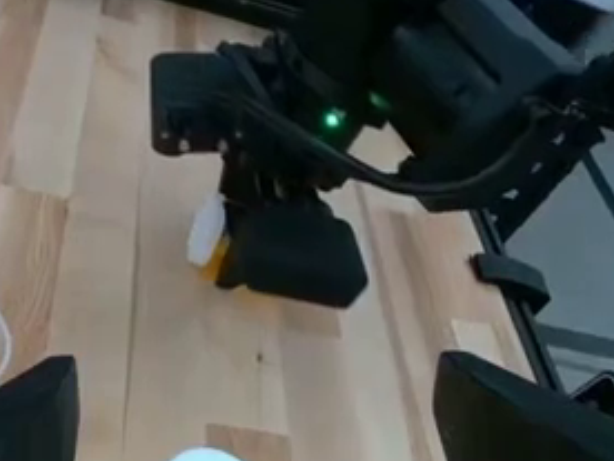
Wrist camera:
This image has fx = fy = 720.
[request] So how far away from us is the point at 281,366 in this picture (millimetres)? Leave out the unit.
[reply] 420
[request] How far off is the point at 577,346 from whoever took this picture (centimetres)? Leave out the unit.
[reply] 215.9
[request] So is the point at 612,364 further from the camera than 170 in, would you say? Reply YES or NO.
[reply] NO.
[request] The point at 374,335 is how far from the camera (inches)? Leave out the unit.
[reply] 18.6
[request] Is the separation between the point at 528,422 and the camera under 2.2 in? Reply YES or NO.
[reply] NO.
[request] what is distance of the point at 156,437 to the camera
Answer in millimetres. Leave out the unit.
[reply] 352
